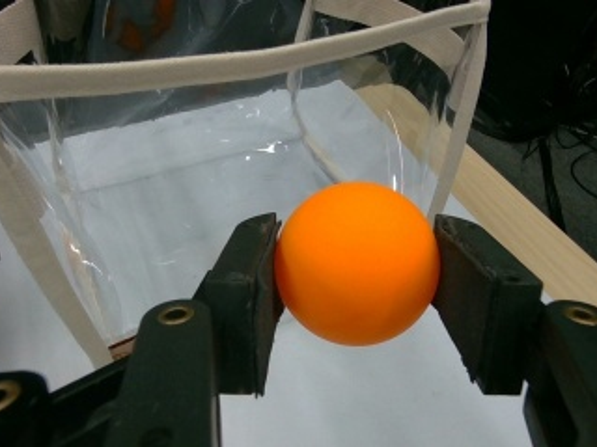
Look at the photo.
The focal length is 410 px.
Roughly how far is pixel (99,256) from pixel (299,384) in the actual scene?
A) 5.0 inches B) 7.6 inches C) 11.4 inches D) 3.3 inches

B) 7.6 inches

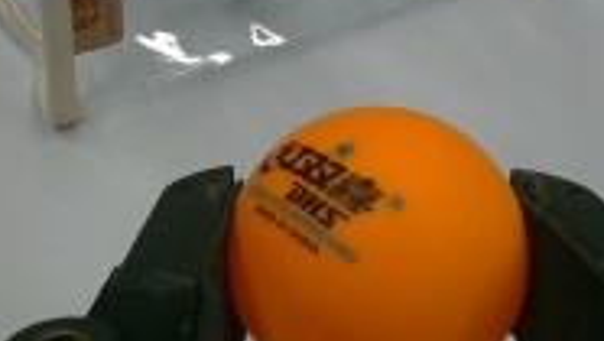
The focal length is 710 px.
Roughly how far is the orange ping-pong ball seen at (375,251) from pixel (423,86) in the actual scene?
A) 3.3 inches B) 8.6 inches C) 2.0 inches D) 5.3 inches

B) 8.6 inches

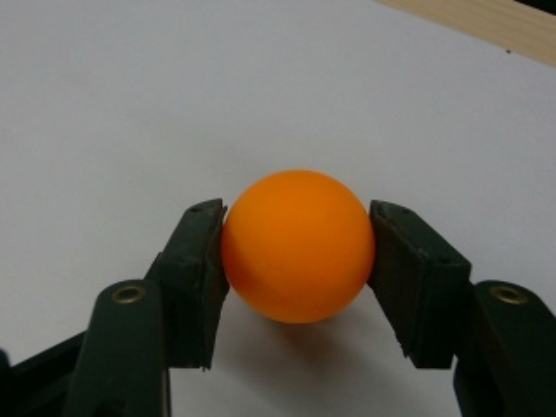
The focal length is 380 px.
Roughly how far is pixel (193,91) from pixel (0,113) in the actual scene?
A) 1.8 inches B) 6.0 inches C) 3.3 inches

C) 3.3 inches

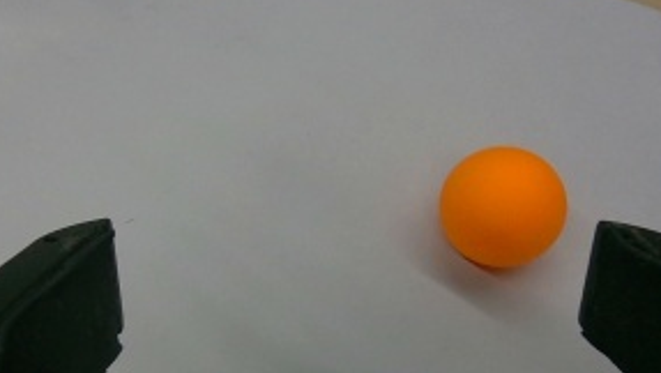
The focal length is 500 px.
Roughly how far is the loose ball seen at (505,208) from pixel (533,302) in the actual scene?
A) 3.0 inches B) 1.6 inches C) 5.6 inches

B) 1.6 inches

